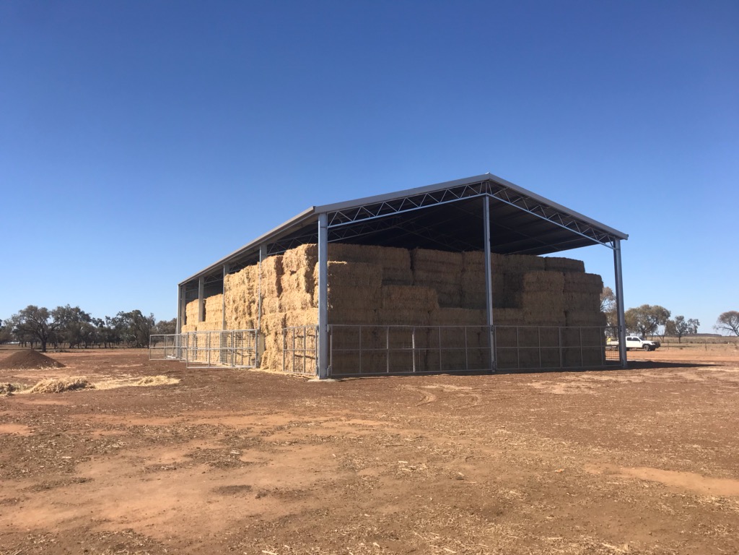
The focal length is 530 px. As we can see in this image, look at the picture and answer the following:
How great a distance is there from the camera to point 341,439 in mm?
9344

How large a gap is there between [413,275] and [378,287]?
320 centimetres

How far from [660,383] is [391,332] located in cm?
1131

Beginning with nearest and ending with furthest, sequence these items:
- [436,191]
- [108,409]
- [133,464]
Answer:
[133,464] → [108,409] → [436,191]

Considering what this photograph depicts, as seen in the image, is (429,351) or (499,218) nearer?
(429,351)

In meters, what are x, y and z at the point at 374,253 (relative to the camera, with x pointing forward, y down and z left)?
(26.25, -1.21, -0.23)

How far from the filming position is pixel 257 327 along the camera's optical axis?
3081cm

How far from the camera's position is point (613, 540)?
469 cm

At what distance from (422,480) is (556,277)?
25304 millimetres

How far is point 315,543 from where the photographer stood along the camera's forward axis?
4641mm

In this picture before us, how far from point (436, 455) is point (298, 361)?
60.6ft

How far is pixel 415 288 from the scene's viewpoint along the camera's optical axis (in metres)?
25.8

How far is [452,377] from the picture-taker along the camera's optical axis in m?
23.2

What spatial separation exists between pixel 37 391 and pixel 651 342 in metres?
59.4

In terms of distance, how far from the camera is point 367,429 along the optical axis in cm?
1032

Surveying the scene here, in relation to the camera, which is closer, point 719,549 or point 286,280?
point 719,549

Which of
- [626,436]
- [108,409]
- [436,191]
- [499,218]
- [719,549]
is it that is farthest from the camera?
[499,218]

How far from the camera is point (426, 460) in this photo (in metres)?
7.63

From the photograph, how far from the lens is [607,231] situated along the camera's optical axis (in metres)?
31.2

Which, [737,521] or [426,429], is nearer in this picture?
[737,521]

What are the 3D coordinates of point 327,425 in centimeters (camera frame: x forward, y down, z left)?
(1090, 306, 87)

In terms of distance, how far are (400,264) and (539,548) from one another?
22813 mm

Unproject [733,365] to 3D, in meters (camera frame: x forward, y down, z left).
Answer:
(30.50, 5.09, -21.12)
